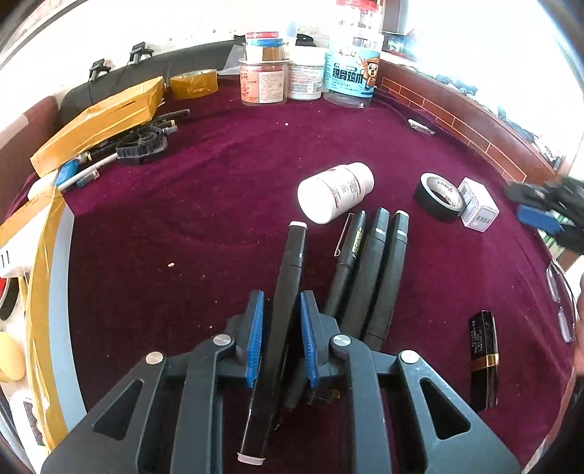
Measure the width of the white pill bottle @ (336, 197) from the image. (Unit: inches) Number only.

1.3

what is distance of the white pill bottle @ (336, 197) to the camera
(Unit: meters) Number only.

0.146

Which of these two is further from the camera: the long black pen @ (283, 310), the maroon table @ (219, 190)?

maroon table

